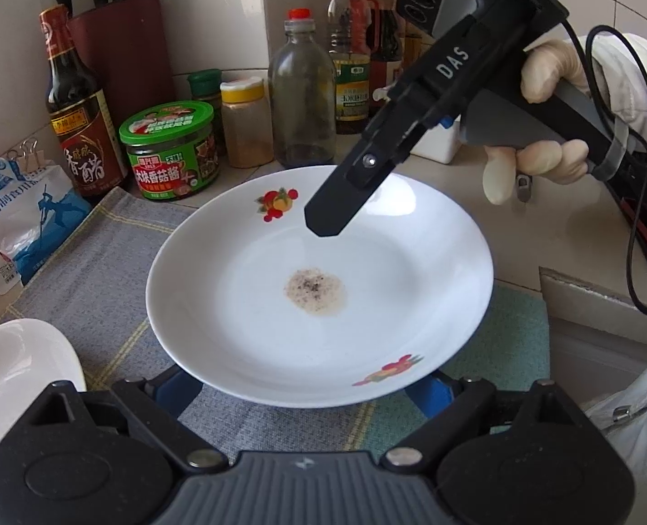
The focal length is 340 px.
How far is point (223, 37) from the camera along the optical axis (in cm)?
32.1

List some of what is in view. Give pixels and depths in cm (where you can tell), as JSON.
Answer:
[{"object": "salt bag", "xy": [12, 214]}, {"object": "white deep plate", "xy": [322, 286], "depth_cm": 18.4}, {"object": "grey cloth", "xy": [95, 272], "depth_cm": 24.5}]

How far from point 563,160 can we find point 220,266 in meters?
0.213

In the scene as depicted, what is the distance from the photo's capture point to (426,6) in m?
0.163

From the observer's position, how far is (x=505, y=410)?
0.082 meters

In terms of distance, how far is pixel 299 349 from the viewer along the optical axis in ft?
0.508

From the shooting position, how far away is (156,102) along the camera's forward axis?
0.348 metres

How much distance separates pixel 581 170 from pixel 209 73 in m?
0.364

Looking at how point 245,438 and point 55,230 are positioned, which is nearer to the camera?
point 245,438

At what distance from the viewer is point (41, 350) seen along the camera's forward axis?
0.164 metres

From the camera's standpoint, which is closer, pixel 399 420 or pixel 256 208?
pixel 399 420

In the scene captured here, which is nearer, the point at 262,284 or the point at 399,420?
the point at 399,420

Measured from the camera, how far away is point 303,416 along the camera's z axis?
0.165 meters

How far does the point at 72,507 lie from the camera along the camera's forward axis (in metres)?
0.034

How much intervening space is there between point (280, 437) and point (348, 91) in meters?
0.382

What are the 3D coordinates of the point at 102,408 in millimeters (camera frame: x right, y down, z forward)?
(-64, 43, 77)

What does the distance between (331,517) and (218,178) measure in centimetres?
35.2

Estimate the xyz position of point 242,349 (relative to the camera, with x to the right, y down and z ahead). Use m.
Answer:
(-0.038, 0.040, 0.151)
